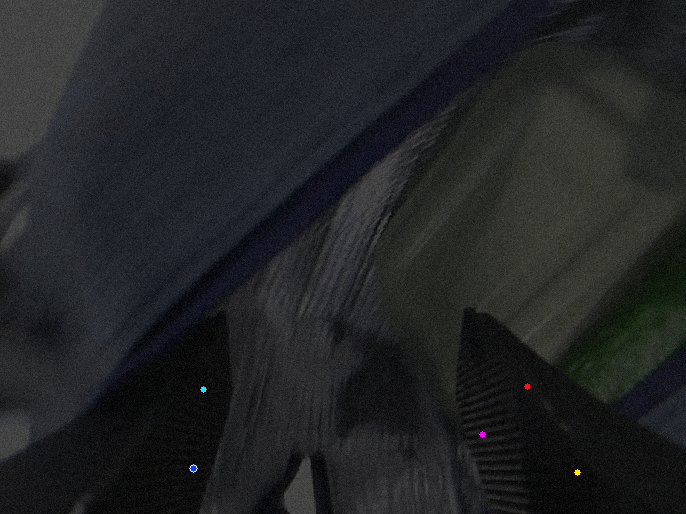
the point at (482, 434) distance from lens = 10.4 cm.
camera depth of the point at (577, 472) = 6.5 cm.
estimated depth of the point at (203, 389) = 10.1 cm.
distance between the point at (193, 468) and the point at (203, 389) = 1.4 cm.
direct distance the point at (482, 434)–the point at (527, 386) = 2.3 cm.
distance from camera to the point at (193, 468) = 9.6 cm.
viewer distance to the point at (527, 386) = 8.6 cm.
